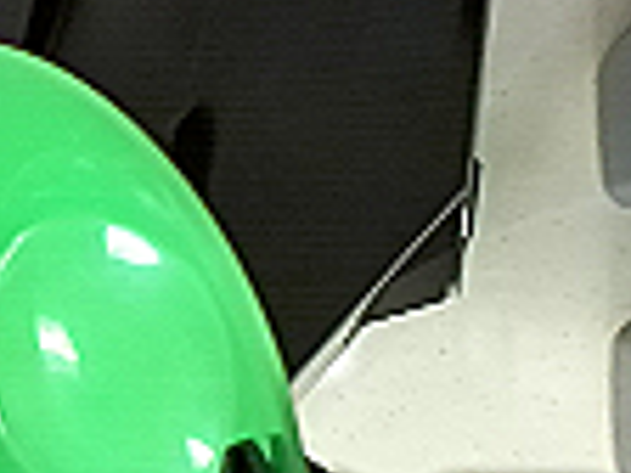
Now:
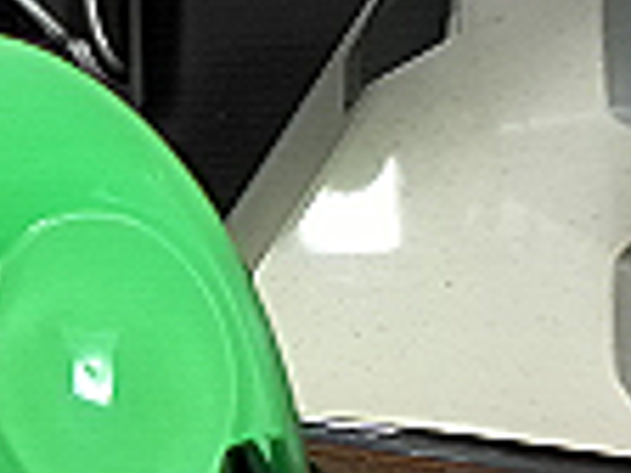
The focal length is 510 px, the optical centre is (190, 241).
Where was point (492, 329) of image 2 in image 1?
out of view
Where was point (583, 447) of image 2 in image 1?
out of view
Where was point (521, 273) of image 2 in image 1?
out of view
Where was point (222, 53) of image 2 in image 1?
hidden
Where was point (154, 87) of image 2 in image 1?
hidden
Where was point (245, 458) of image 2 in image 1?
on the gripper
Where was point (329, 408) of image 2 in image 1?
out of view
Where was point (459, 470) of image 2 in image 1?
out of view
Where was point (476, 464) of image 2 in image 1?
out of view
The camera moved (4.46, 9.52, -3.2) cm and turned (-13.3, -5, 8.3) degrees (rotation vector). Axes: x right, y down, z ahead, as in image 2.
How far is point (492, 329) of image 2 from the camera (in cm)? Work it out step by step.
Match in image 1: out of view, so can't triangulate
Depth by eye ≈ 67.3 cm
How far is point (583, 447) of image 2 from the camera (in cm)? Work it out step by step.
Match in image 1: out of view, so can't triangulate
Depth by eye ≈ 65.7 cm
